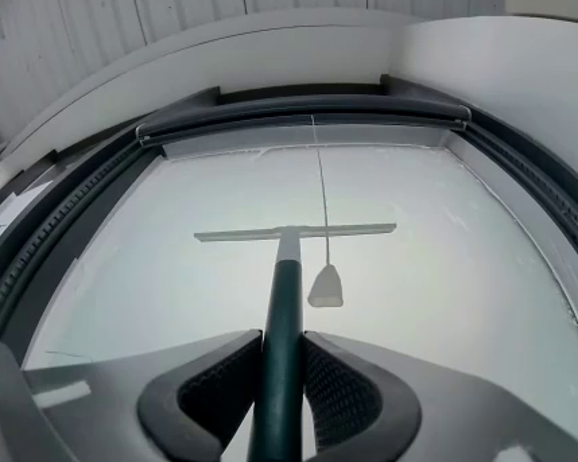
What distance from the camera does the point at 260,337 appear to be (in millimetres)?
103

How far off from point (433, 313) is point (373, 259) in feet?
0.279

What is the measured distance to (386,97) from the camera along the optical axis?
1.241ft

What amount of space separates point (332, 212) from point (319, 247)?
6.9cm

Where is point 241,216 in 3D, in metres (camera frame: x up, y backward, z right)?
(0.022, -0.297, -0.069)

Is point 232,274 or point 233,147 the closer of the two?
point 232,274

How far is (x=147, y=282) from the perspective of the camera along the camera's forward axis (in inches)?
8.75

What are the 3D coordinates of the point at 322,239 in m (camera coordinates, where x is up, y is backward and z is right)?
(-0.010, -0.251, 0.042)

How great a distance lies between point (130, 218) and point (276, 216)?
10.94 inches

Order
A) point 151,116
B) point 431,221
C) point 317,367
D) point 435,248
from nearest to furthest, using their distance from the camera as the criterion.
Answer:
point 317,367
point 435,248
point 431,221
point 151,116

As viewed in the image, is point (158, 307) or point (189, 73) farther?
point (189, 73)

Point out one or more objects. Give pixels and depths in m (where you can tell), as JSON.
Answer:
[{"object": "handle", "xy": [286, 317], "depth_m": 0.109}, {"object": "blade", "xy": [293, 229]}]

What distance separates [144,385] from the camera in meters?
0.046

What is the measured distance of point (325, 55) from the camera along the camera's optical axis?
830 millimetres

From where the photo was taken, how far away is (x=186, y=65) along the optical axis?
85.5 cm

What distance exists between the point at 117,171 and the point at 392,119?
589 millimetres

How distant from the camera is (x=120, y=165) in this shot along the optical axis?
359 millimetres

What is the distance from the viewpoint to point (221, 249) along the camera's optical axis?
0.253 metres
